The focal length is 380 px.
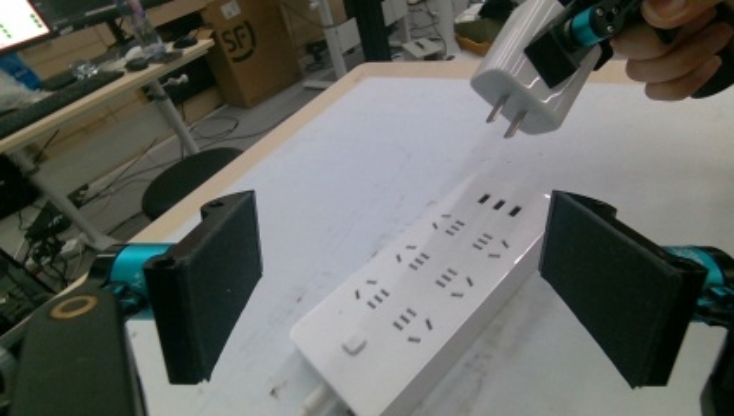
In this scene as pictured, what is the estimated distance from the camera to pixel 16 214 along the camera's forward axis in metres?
2.116

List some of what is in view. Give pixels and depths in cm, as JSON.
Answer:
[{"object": "charger", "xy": [523, 73], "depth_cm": 17.5}, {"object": "power strip", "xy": [424, 290], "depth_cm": 25.4}]

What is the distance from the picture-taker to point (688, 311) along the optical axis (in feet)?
0.206

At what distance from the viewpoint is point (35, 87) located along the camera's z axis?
55.39 inches

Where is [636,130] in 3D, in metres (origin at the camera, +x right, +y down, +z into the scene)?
(0.277, -0.080, 0.384)

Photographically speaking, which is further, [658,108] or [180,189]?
[180,189]

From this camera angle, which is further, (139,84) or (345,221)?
(139,84)

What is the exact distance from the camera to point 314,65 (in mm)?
3041

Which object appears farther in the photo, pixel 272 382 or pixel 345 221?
pixel 345 221

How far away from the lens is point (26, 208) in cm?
215.8

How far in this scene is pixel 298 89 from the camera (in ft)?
8.994

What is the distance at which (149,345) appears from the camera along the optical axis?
309 mm

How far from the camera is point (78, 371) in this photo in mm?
48

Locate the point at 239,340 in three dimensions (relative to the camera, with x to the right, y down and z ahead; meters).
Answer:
(-0.100, 0.103, 0.293)

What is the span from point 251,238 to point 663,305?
87 millimetres

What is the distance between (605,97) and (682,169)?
152 millimetres

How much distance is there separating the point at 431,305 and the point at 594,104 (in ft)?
1.142

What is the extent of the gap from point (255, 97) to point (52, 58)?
1.131m
